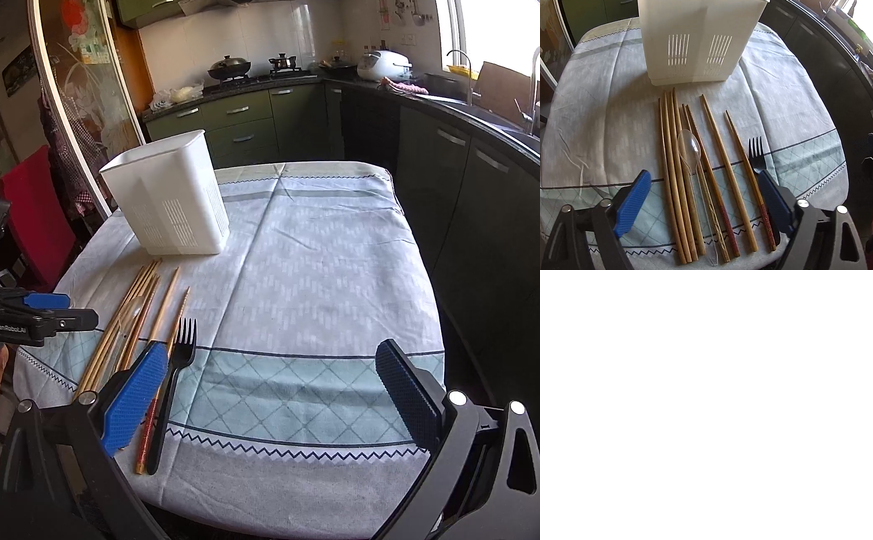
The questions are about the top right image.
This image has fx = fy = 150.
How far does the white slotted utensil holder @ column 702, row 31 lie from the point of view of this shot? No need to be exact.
Somewhere near 6 inches.
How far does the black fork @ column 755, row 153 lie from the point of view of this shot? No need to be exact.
Somewhere near 9 inches.
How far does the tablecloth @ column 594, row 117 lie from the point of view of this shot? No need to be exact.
Somewhere near 7 inches.
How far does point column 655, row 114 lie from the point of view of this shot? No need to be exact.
Somewhere near 8 inches.
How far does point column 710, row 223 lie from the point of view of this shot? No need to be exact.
Somewhere near 7 inches.
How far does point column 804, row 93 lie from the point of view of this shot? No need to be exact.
Somewhere near 12 inches.
